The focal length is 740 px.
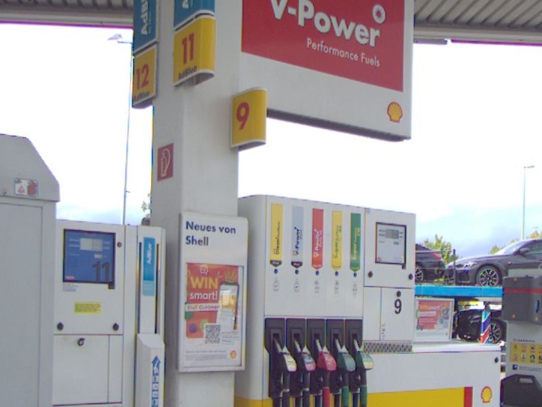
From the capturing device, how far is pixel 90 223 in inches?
152

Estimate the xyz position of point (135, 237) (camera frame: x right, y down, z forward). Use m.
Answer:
(-0.75, 0.17, 4.00)

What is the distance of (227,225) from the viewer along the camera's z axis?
170 inches

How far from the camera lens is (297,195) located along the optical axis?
464cm

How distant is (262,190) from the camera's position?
451 cm

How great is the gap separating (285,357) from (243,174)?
3.50ft

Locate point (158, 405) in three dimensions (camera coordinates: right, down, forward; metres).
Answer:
(-0.66, 1.13, 4.17)

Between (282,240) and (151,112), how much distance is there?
1088mm

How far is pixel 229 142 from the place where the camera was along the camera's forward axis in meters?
4.41

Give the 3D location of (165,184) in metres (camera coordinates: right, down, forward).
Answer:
(-0.61, -0.10, 4.27)

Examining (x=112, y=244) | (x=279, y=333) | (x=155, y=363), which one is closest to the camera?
(x=112, y=244)

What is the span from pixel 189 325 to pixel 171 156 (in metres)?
0.93

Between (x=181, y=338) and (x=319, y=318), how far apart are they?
0.99 meters

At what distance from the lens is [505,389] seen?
6.20 meters

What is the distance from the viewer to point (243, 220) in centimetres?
450

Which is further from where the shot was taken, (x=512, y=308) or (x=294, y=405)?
(x=512, y=308)

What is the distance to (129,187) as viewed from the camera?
3902 millimetres

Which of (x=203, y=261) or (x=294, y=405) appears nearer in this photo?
(x=203, y=261)

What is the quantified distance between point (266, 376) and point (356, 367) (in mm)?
712

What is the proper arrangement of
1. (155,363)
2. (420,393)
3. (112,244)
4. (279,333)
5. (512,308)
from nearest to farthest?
(112,244) → (155,363) → (279,333) → (420,393) → (512,308)

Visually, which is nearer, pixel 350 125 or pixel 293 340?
pixel 293 340

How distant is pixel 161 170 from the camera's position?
4.32 m

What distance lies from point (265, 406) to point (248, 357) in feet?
1.00
